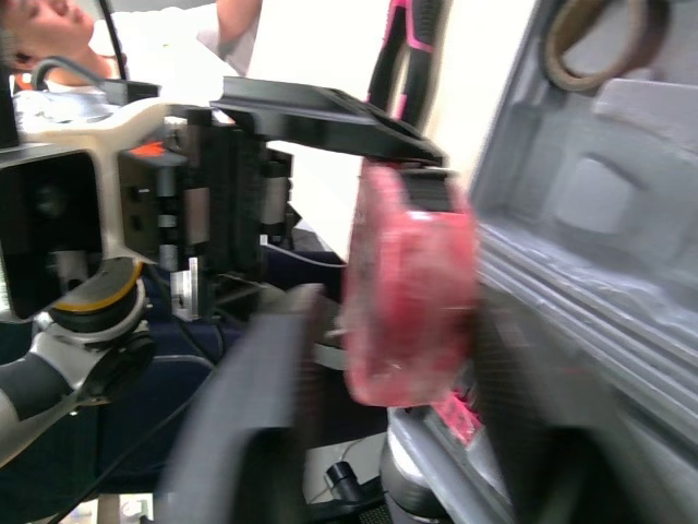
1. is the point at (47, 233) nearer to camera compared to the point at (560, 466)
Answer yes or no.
No
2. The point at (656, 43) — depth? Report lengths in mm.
The point at (656, 43) sits 147 millimetres from the camera.
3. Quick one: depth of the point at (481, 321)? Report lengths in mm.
The distance between the camera and the point at (481, 321) comes out to 82 millimetres.
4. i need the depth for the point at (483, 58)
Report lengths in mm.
From the viewpoint of this photo, the point at (483, 58) is 229 millimetres away.
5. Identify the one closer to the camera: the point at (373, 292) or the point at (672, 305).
In this photo, of the point at (373, 292) and the point at (672, 305), the one closer to the camera is the point at (373, 292).
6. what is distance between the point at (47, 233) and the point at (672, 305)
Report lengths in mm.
The distance of the point at (47, 233) from the point at (672, 305) is about 194 millimetres.
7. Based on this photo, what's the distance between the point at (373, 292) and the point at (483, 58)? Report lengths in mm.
The estimated distance from the point at (483, 58) to the point at (373, 292) is 195 millimetres.
